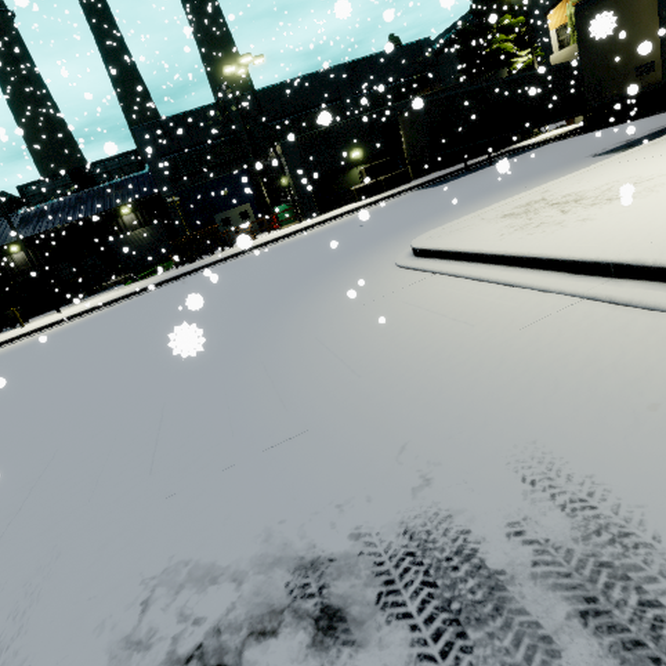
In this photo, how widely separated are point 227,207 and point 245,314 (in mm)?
27561

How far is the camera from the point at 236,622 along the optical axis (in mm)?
2366

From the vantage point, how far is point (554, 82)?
23243 mm

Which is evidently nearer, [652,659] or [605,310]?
[652,659]

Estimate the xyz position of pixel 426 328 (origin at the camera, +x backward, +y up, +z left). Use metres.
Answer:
(-5.29, 0.07, -1.11)

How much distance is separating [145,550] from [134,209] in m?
41.6

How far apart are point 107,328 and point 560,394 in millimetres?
14978

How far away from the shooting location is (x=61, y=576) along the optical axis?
10.6 ft

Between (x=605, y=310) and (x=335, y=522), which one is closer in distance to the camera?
(x=335, y=522)

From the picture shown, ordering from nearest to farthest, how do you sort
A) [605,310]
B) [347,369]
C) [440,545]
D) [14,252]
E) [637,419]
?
1. [440,545]
2. [637,419]
3. [605,310]
4. [347,369]
5. [14,252]

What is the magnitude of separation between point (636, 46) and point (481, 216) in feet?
23.6

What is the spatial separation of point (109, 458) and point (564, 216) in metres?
7.22

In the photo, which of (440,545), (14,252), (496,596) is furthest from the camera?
(14,252)

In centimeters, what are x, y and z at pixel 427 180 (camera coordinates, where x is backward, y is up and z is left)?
(-2563, 897, -551)

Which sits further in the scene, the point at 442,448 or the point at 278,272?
the point at 278,272

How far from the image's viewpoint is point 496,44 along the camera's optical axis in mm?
32336

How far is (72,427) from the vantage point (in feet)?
20.7

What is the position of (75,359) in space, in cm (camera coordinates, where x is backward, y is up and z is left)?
(-1130, -67, 662)

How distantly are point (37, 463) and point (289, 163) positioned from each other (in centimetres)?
2510

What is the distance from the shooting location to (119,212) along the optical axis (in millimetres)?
38876

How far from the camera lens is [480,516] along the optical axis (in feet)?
8.09

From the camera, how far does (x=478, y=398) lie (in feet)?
11.6

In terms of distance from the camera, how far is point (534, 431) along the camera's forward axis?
2972 millimetres
